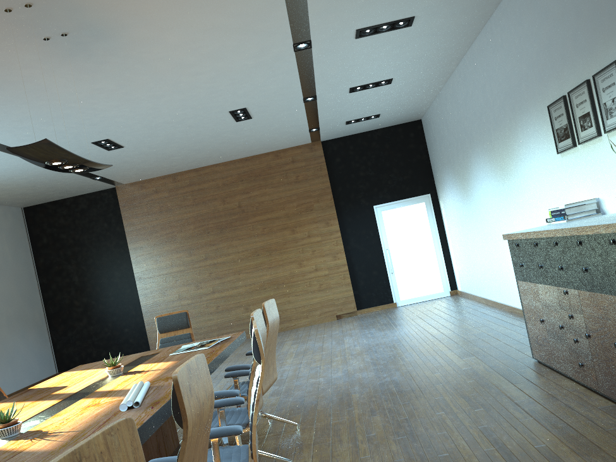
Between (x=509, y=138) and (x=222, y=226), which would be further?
(x=222, y=226)

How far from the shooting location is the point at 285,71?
7040 millimetres

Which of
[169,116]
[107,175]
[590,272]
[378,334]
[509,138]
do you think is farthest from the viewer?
[107,175]

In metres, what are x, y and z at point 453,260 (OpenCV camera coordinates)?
(2.97, 0.61, 11.43)

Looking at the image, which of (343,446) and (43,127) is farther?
(43,127)

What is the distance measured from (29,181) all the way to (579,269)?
9077mm

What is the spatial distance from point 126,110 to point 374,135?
232 inches

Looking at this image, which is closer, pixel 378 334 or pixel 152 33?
pixel 152 33

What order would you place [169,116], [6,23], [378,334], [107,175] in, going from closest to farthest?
1. [6,23]
2. [169,116]
3. [378,334]
4. [107,175]

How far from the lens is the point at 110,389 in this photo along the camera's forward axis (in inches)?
152

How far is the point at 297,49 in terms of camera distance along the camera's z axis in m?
6.39

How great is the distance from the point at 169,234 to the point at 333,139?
397 centimetres

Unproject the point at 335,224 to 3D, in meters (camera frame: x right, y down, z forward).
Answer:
(0.56, -0.14, 11.63)

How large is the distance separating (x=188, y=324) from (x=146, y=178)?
6298 mm

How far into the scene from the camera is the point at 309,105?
8865mm

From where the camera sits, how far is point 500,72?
6.74 m

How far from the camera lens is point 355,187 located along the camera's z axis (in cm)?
1174

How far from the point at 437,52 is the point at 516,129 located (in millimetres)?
1704

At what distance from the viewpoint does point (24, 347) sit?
10.9 meters

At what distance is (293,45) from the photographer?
625 cm

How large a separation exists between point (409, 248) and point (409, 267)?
0.41 meters

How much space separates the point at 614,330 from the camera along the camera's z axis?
140 inches

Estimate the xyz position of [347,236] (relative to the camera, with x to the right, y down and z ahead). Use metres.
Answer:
(0.82, 0.11, 11.70)
